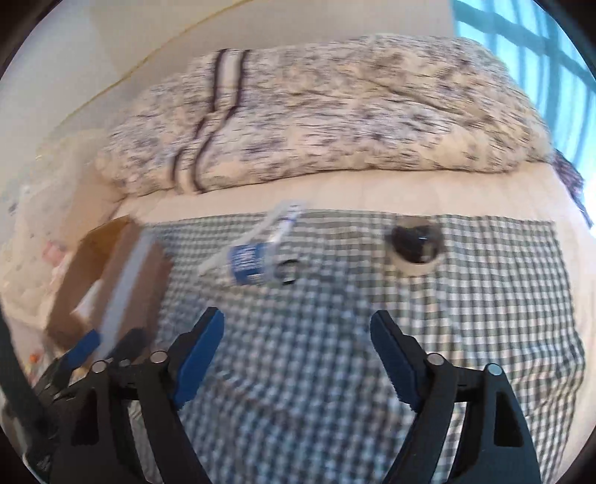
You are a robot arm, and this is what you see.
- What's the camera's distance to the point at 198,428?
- The depth is 22.3 centimetres.
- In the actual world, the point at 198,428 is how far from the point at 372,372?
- Looks like 24.6 centimetres.
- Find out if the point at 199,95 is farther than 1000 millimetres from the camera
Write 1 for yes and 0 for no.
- 0
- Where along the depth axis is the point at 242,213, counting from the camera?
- 46.6 centimetres from the camera.
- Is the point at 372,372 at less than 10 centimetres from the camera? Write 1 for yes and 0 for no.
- 0
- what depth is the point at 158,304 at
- About 36.5 centimetres.
